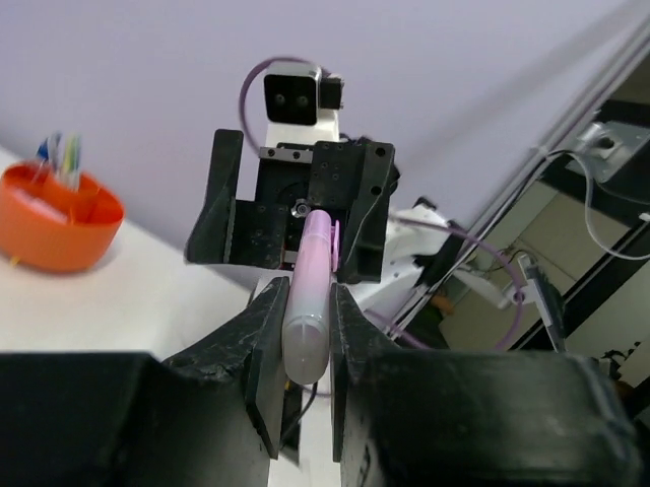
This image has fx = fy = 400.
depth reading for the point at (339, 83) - 303 millimetres.
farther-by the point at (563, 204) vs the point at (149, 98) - 3346 millimetres.
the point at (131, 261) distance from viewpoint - 660 millimetres.
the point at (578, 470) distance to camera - 29 millimetres.
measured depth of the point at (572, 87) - 713 millimetres.
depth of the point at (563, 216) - 4010 millimetres.
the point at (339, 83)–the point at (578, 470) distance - 309 millimetres.
